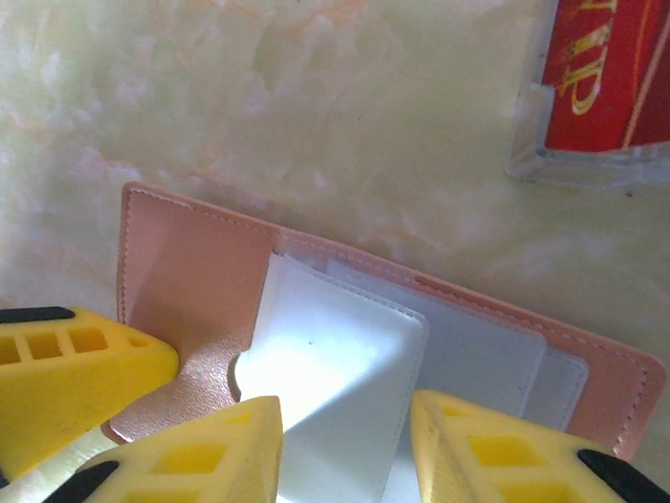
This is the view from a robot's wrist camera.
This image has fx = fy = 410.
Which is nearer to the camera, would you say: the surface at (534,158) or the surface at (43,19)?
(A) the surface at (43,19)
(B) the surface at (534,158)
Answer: B
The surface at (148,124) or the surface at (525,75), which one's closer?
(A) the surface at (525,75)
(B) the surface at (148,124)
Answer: A
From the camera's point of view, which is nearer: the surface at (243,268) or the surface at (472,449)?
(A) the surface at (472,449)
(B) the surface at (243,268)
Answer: A
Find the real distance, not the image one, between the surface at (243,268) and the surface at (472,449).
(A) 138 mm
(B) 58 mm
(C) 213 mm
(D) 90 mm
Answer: D
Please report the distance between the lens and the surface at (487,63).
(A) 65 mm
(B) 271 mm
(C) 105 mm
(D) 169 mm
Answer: C
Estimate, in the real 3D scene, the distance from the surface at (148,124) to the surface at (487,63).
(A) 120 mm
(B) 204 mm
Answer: A
